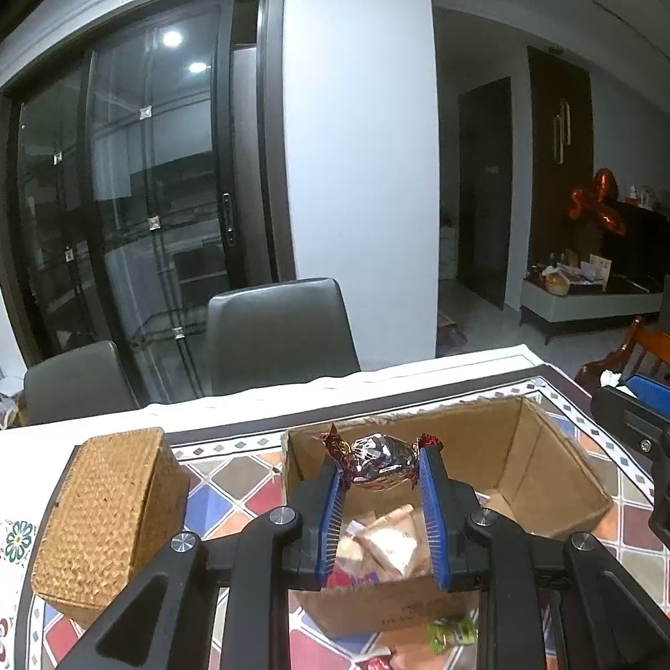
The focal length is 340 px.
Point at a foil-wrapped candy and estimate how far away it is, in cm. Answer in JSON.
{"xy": [375, 462], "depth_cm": 11.1}
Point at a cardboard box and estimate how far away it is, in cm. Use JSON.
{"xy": [505, 447], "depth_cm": 34.2}
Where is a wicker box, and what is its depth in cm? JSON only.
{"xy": [121, 501], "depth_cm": 25.9}
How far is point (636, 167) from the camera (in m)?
2.012
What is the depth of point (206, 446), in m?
0.471
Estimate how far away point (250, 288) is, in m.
0.831
